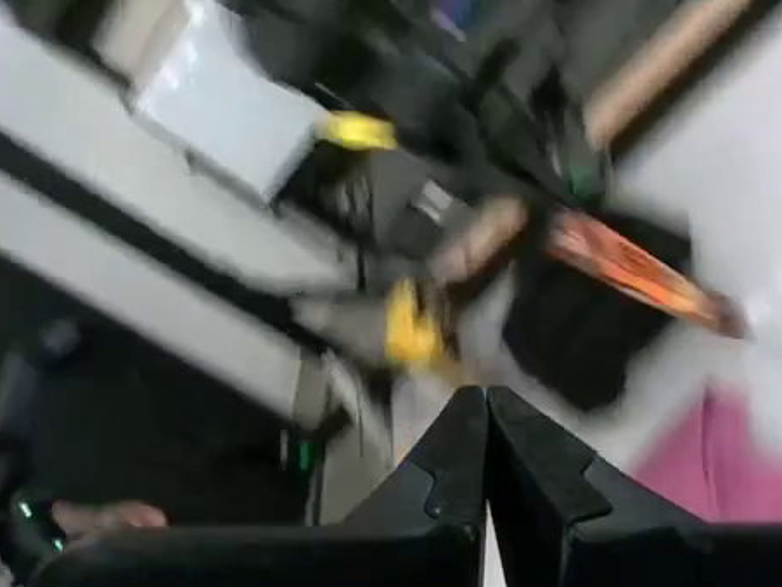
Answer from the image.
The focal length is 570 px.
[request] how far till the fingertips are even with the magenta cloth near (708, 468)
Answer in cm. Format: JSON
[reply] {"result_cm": 20.1}
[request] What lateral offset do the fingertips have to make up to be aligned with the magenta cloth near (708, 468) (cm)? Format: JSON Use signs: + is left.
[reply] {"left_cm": -16.2}
